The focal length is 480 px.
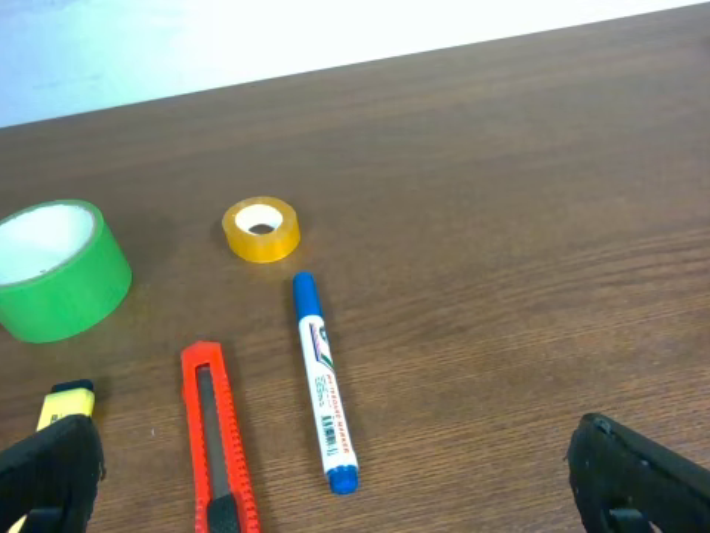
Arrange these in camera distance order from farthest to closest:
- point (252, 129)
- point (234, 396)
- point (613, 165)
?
1. point (252, 129)
2. point (613, 165)
3. point (234, 396)

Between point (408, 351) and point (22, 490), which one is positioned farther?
point (408, 351)

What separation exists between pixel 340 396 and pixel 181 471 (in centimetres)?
8.8

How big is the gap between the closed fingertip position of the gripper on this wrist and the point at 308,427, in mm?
161

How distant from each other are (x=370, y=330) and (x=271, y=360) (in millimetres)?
61

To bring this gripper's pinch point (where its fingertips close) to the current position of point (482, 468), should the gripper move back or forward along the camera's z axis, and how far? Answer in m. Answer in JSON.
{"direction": "forward", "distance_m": 0.130}

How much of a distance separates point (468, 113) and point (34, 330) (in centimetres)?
40.5

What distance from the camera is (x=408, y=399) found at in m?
0.254

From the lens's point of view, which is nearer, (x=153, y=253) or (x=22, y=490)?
(x=22, y=490)

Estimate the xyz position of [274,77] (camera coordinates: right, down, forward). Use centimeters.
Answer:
(-9.8, -22.8, 57.8)

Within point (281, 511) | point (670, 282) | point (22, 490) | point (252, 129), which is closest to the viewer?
point (22, 490)

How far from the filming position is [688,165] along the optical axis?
1.252 feet

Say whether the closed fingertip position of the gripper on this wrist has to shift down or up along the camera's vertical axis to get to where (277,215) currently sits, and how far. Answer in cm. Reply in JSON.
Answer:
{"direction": "up", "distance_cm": 7.2}

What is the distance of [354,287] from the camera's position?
1.034 feet

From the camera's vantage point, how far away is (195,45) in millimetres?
539

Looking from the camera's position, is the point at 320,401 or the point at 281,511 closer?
the point at 281,511

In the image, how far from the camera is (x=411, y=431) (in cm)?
24.1

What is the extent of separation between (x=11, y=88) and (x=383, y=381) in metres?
0.548

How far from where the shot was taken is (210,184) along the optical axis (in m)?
0.418

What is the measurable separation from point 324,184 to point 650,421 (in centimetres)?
27.8

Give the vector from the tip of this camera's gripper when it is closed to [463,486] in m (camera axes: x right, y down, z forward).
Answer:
(0.053, 0.067, 0.125)

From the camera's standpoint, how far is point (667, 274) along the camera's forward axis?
0.303 metres

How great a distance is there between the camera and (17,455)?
72 mm

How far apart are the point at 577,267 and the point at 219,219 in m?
0.263

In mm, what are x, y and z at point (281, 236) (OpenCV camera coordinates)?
(-51, -21, 333)

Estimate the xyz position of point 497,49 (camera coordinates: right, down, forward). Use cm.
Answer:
(17.1, -26.0, 57.9)

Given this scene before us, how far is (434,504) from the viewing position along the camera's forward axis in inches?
8.48
